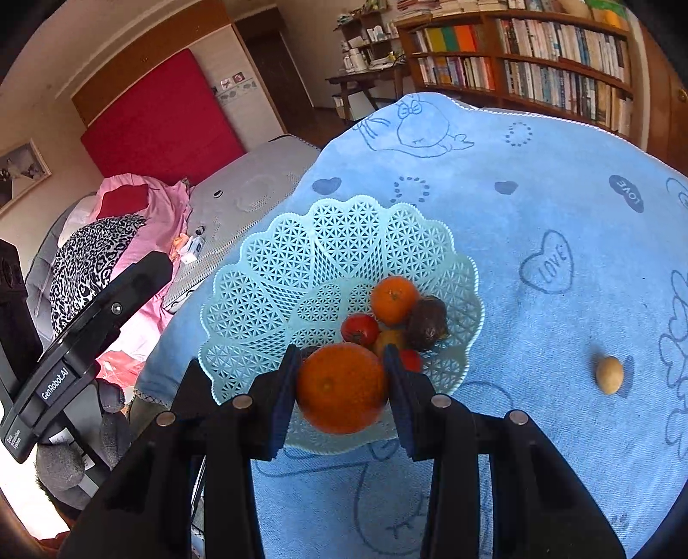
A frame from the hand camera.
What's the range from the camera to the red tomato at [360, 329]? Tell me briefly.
Measured from the camera, the red tomato at [360, 329] is 192 millimeters away.
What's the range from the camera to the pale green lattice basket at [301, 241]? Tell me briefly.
Measured from the camera, the pale green lattice basket at [301, 241] is 262 millimeters away.
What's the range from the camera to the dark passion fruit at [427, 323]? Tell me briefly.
Measured from the camera, the dark passion fruit at [427, 323] is 163 millimeters away.
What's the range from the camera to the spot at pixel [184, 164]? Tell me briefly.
Measured from the camera, the spot at pixel [184, 164] is 2484 millimeters away.
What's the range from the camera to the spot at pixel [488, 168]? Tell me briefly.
Measured from the camera, the spot at pixel [488, 168] is 298 millimeters away.
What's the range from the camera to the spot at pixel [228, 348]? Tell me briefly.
Measured from the camera, the spot at pixel [228, 348] is 202 millimeters away.
